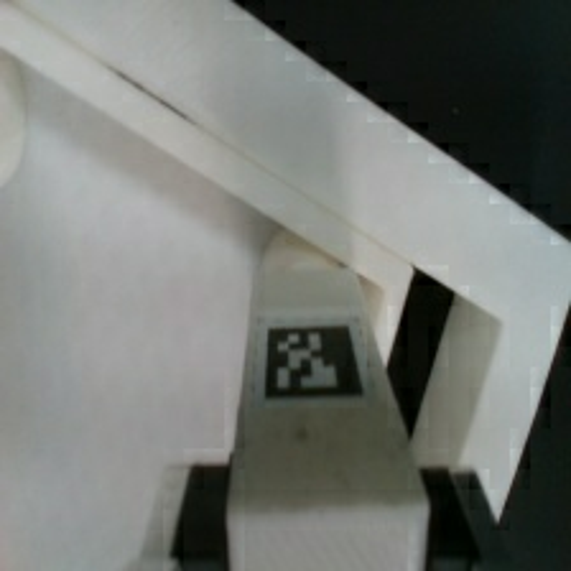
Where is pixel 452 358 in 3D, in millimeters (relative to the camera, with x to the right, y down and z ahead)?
(61, 16, 150)

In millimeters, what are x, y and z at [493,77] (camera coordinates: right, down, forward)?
(72, -41, 143)

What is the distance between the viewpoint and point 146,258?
5.86 inches

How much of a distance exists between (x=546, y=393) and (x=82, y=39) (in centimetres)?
18.3

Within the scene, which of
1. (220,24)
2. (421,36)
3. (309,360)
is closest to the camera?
(309,360)

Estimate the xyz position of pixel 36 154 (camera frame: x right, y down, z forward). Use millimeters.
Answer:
(-88, -25, 141)

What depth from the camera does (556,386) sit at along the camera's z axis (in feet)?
0.544

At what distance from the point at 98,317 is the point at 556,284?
158 millimetres

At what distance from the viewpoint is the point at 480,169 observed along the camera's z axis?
0.149m

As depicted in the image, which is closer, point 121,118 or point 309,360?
point 309,360

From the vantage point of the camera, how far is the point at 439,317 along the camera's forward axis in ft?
0.516

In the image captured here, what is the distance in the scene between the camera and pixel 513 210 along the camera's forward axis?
0.122 m

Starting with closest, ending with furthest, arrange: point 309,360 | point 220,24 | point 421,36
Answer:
point 309,360, point 220,24, point 421,36

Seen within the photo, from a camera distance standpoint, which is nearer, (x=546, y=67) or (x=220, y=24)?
(x=220, y=24)

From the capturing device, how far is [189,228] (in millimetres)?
147

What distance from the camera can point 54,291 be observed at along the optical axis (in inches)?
5.90

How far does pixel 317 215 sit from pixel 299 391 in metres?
0.051

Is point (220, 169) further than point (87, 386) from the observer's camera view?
No

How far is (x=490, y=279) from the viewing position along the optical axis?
0.126m

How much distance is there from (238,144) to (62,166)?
70 millimetres

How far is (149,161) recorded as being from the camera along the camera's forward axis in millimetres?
143

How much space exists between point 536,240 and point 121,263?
0.461ft

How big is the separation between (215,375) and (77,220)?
59 millimetres
